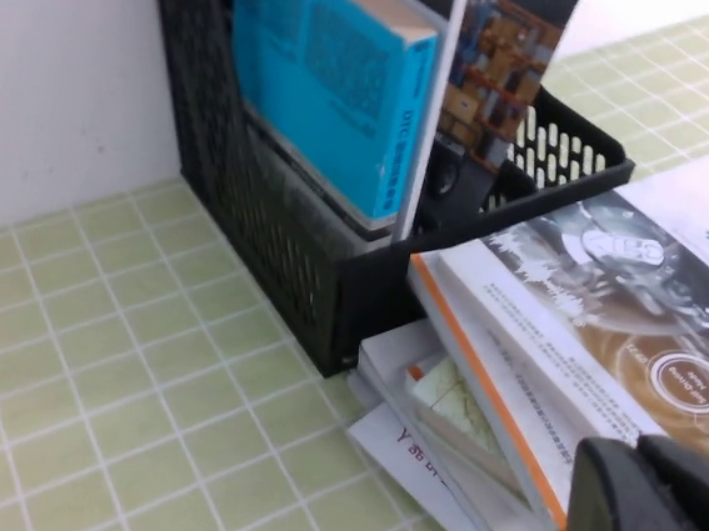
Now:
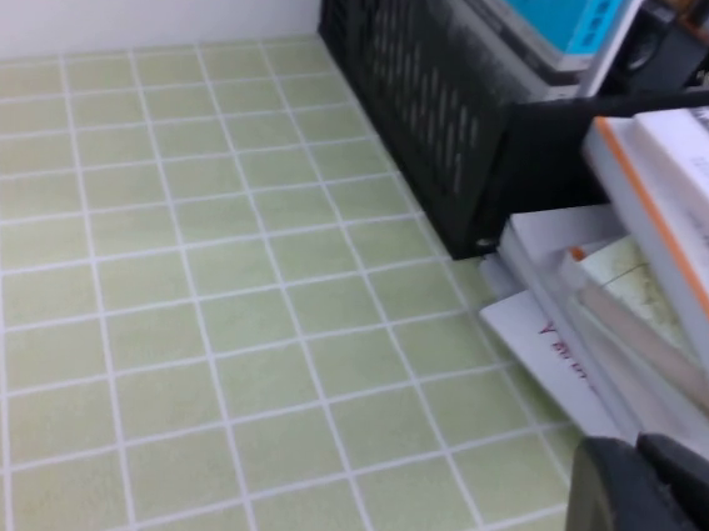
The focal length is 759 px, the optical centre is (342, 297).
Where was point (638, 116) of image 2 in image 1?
[441, 252]
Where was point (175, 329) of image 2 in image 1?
[89, 496]
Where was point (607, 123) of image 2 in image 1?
[420, 257]
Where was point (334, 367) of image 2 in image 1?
[232, 504]
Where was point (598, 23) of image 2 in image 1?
[393, 192]
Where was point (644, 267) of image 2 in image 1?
[461, 384]
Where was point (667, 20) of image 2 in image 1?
[460, 153]
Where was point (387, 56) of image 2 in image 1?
[240, 206]
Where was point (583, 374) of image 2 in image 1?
[435, 471]
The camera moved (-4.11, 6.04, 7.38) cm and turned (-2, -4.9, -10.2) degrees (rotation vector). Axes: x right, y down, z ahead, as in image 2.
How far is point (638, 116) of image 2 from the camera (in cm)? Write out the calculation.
Same point in image 1: (441, 252)
Lens distortion: small
With the camera's turn undone = (441, 252) rotated by (2, 4.9, 10.2) degrees = (517, 249)
Parallax in y = 249 - 116 = 133 px
Pixels from centre = 249 - 297 = -48 px
Depth = (focal length × move down - pixels from centre × move ahead) / parallax = (759 × 6.04 - (-48) × 7.38) / 133 = (4584.36 - (-354.24)) / 133 = 4938.6 / 133 = 37.1 cm
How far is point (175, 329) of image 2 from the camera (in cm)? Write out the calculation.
Same point in image 1: (89, 496)
Lens distortion: small
With the camera's turn undone = (89, 496) rotated by (2, 4.9, 10.2) degrees = (133, 423)
Parallax in y = 423 - 329 = 94 px
Pixels from centre = 423 - 297 = 126 px
Depth = (focal length × move down - pixels from centre × move ahead) / parallax = (759 × 6.04 - 126 × 7.38) / 94 = (4584.36 - 929.88) / 94 = 3654.48 / 94 = 38.9 cm
